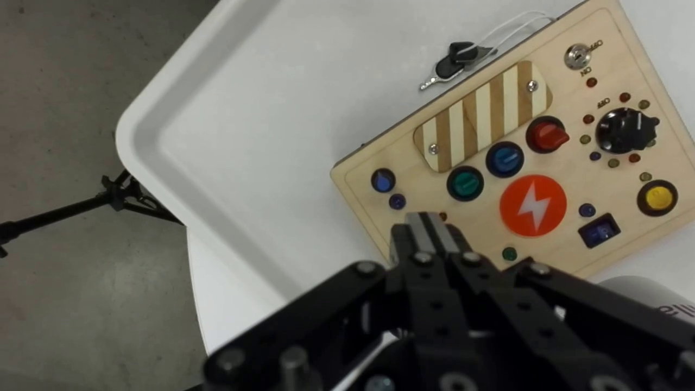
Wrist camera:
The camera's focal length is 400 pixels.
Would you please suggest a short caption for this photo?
Gripper above a colorful wooden control panel
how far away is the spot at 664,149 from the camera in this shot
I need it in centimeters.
roughly 23.6 centimeters
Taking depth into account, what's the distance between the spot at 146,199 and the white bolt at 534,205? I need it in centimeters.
roughly 93.4 centimeters
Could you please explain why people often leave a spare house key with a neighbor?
It lets them get back inside if they lose their own key or lock themselves out.
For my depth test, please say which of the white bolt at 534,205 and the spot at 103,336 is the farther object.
the spot at 103,336
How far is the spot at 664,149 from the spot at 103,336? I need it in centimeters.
roughly 144.0 centimeters
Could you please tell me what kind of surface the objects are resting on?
They are resting on a smooth white surface with a raised rim, like a tray.
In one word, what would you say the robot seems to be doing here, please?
Reaching
